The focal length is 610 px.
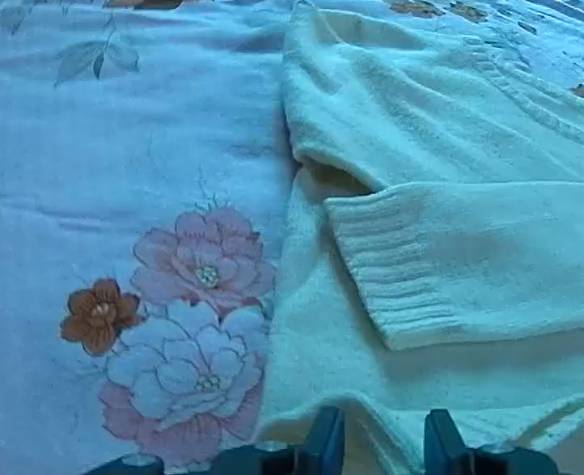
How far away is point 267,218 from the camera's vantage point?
275mm

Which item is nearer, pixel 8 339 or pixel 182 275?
pixel 8 339

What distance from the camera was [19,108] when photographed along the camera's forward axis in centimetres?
30.5

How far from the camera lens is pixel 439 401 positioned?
0.708 feet

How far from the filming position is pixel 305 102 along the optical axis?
0.308 m

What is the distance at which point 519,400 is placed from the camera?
0.223m

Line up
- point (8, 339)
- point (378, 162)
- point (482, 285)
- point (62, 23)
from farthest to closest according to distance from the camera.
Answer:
1. point (62, 23)
2. point (378, 162)
3. point (482, 285)
4. point (8, 339)

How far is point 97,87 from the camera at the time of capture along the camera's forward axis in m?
0.330

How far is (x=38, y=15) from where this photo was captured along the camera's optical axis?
37.6 cm

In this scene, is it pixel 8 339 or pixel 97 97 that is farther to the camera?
pixel 97 97

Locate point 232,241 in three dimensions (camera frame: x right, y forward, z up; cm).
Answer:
(-2.6, 26.0, -0.2)

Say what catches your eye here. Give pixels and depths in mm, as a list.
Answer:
- cream knitted sweater (530,233): 282 mm

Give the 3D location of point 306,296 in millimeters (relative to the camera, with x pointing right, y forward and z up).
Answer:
(6, 237, -23)

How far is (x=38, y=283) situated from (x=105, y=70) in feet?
0.546

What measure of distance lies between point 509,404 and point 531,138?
8.38 inches

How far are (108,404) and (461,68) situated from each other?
336 mm

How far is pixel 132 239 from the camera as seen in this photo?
0.251 m

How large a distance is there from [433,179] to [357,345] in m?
0.112
